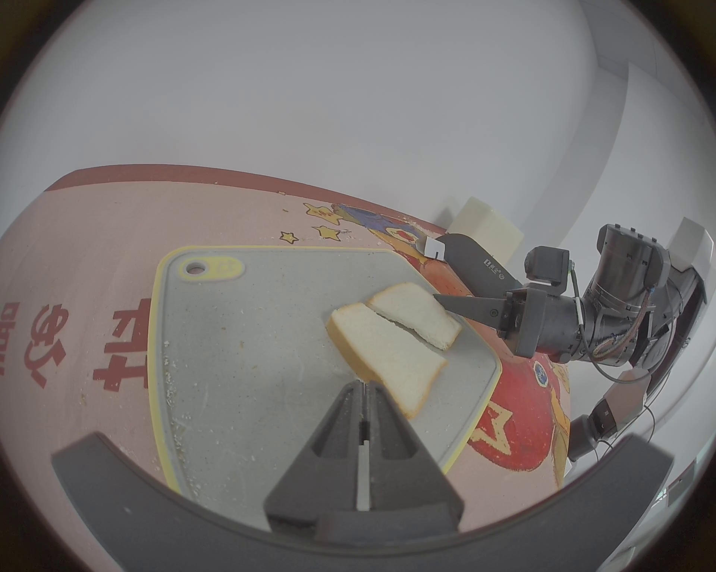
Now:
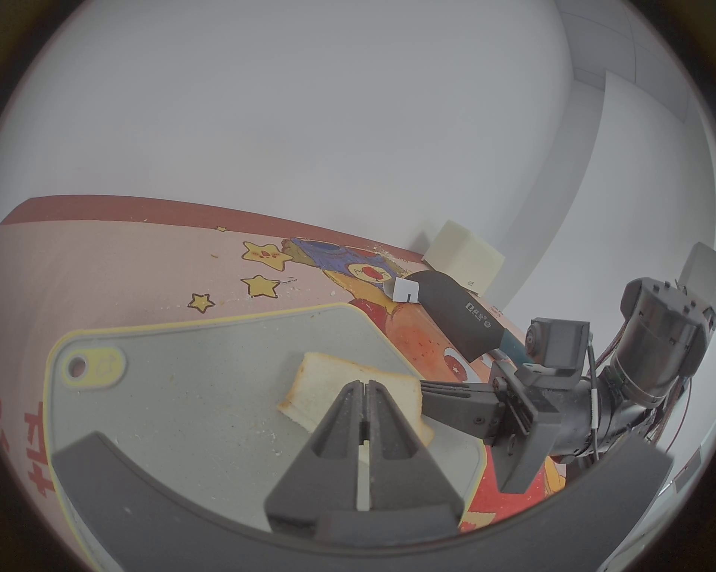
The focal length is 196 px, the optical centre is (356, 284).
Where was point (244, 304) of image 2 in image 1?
[319, 242]
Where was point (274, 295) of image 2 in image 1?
[338, 239]
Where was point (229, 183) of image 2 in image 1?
[282, 157]
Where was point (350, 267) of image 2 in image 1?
[387, 229]
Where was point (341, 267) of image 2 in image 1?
[381, 228]
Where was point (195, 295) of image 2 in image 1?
[283, 232]
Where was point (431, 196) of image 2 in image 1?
[456, 174]
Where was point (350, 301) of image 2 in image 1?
[393, 250]
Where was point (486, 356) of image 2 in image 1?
hidden
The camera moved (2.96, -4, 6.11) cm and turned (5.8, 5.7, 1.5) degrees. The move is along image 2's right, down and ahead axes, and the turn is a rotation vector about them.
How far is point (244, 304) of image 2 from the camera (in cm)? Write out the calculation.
In image 1: (319, 242)
Lens distortion: too large to triangulate
Depth by eye ≈ 14.5 cm
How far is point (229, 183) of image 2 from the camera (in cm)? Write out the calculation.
In image 1: (282, 157)
Lens distortion: too large to triangulate
Depth by eye ≈ 26.7 cm
